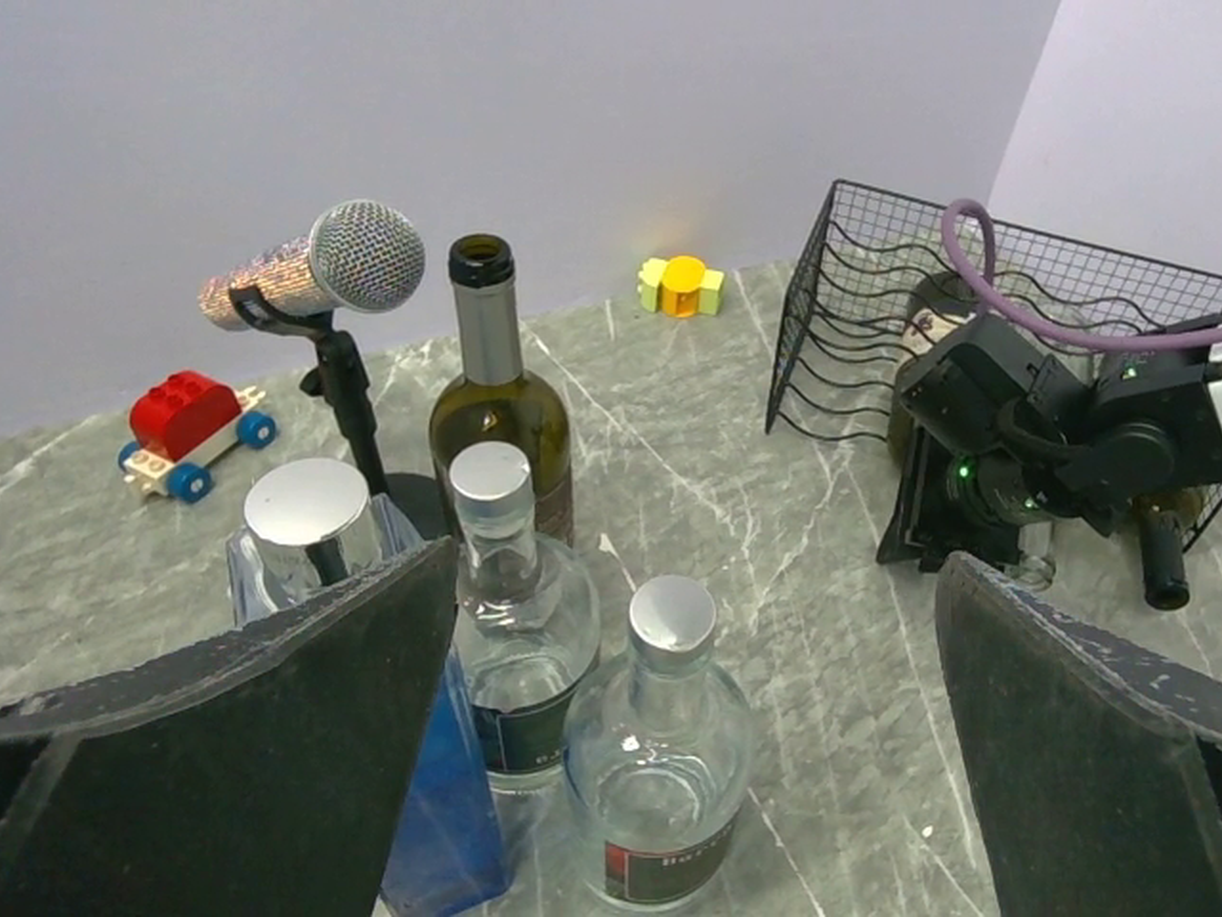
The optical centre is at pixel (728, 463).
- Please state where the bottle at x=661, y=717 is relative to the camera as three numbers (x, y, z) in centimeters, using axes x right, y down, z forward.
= (-2.8, 10.5, 34.2)
